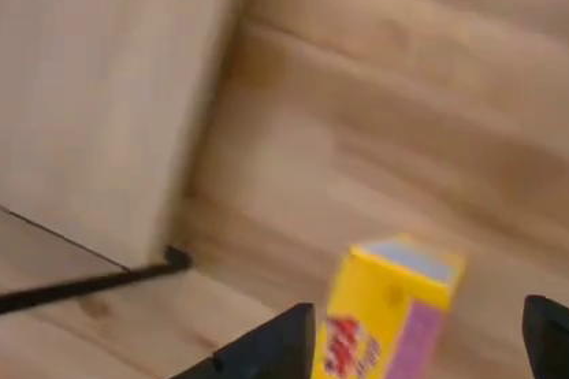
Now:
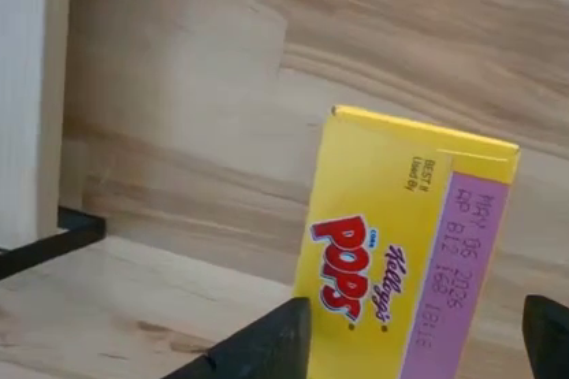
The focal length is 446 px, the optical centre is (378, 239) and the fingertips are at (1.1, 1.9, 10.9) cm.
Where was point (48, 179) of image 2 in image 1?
[165, 225]
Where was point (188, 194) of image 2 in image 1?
[250, 248]
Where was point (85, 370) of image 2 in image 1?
[153, 367]
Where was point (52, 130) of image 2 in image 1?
[177, 191]
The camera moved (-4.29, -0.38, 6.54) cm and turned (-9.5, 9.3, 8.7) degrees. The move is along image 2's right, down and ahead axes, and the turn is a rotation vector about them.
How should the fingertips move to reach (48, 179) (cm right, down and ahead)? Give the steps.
In image 1: (165, 225)
Lens distortion: small
Corrected for the turn = (165, 225) rotated by (9.5, -9.3, -8.7) degrees = (58, 187)
Disparity in x = 58 − 48 = 10 px
Pixels from centre = 58 − 378 = -320 px
Depth = (focal length × move right − pixels from centre × move ahead) / disparity = (446 × (-4.29) − (-320) × 6.54) / 10 = (-1913.34 − (-2092.8)) / 10 = 179.46 / 10 = 17.9 cm
Right of the camera ≈ -13.4 cm
Down from the camera ≈ -2.4 cm
From the fingertips = (right, down, depth) − fingertips = (-13.4, -2.4, 17.9) − (1.1, 1.9, 10.9) = (-14.5, -4.3, 7.0) cm
Would the fingertips close on that exact spot? no
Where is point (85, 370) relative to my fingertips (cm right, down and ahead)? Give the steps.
In image 1: (153, 367)
Lens distortion: small
Corrected for the turn = (153, 367) rotated by (9.5, -9.3, -8.7) degrees = (84, 338)
Disparity in y = 338 − 370 = -32 px
Pixels from centre = 338 − 239 = 99 px
Depth = (focal length × move down − pixels from centre × move ahead) / disparity = (446 × (-0.38) − 99 × 6.54) / (-32) = (-169.48 − 647.46) / (-32) = -816.94 / (-32) = 25.5 cm
Right of the camera ≈ -17.0 cm
Down from the camera ≈ 7.6 cm
From the fingertips = (right, down, depth) − fingertips = (-17.0, 7.6, 25.5) − (1.1, 1.9, 10.9) = (-18.1, 5.7, 14.6) cm
Would the fingertips close on that exact spot? no
